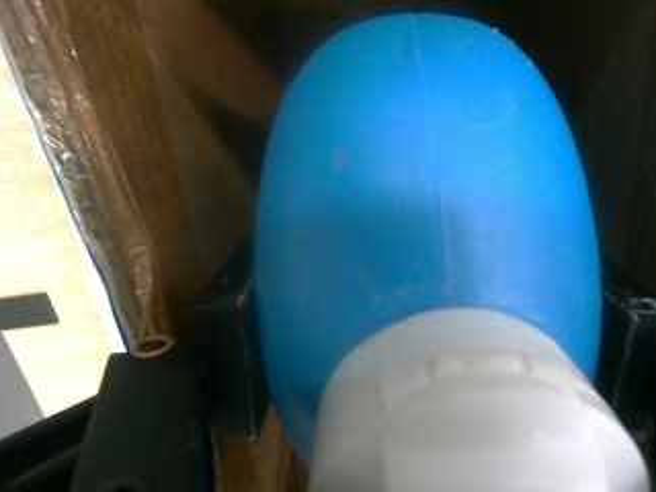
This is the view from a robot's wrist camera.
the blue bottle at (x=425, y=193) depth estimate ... 7.0 cm
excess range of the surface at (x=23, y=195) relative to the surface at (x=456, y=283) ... 19.2 cm
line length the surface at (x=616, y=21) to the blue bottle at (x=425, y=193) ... 6.8 cm
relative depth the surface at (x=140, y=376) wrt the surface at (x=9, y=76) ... -16.5 cm
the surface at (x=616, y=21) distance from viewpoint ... 9.3 cm
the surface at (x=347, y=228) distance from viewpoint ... 7.3 cm
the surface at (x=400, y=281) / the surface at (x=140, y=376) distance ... 4.3 cm
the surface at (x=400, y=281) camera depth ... 7.1 cm
